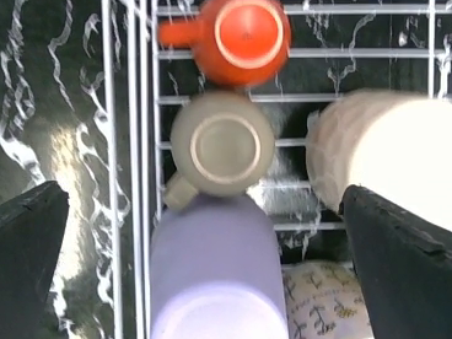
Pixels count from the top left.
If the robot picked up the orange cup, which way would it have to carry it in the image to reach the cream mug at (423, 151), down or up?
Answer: Down
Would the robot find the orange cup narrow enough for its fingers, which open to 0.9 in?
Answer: No
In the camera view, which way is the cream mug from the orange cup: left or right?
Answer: Right
